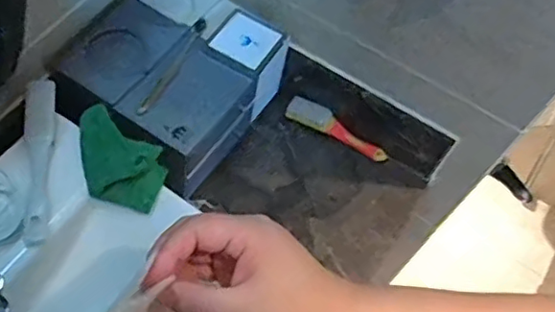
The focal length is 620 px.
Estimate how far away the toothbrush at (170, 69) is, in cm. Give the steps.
Opposite edges: (205, 19), (140, 115)
Real size parallel to the image plane ~ 15.5 cm
Apparent size = sqrt((205 - 140)**2 + (115 - 19)**2) = 116 px
Distance from the camera = focal length * real size / apparent size = 620 * 15.5 / 116 = 82.8 cm
